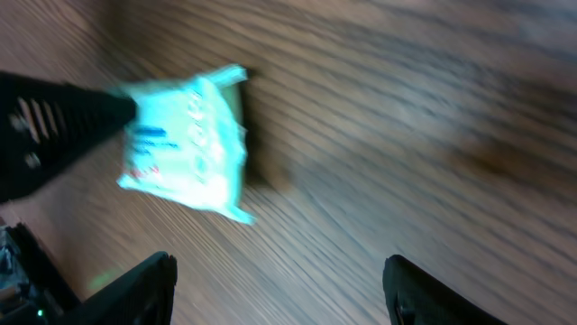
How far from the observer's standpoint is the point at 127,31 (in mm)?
203

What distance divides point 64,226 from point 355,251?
369 millimetres

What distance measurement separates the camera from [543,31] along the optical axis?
9.5 cm

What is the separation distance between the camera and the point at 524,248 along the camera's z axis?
0.365ft

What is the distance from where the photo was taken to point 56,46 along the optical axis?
0.260 metres

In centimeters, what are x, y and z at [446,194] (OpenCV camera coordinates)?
(6.7, 1.4, 12.1)

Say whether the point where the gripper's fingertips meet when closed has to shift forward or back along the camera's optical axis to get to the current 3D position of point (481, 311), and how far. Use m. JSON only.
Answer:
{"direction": "back", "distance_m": 0.036}

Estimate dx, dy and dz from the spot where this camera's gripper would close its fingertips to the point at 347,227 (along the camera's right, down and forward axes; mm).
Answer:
(32, -1, 55)

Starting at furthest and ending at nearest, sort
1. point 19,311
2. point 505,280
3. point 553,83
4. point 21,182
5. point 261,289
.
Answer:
point 19,311 > point 261,289 > point 21,182 > point 505,280 > point 553,83

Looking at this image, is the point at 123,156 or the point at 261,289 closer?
the point at 261,289

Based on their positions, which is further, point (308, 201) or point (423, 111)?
point (308, 201)

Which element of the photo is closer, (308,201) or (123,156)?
(308,201)

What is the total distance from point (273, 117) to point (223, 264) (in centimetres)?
11.7

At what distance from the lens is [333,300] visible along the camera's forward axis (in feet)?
0.543

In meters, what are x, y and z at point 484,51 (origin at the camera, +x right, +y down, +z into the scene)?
(0.071, -0.039, 0.104)

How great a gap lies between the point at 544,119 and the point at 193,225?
8.09 inches

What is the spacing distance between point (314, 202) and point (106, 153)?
20.4cm

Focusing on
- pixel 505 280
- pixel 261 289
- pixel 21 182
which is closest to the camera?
pixel 505 280

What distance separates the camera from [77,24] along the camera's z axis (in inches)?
9.19

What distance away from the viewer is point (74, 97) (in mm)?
163

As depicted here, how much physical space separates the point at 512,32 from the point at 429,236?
0.275ft

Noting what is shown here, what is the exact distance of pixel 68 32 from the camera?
24.5 centimetres

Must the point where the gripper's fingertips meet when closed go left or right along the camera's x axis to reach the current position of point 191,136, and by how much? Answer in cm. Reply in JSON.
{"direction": "left", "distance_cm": 5.3}

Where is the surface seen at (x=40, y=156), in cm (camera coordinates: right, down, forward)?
(-13.1, -0.2, 15.4)

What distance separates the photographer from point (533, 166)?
4.10 inches

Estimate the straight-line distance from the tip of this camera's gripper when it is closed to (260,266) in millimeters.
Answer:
102

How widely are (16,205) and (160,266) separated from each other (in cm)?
50.9
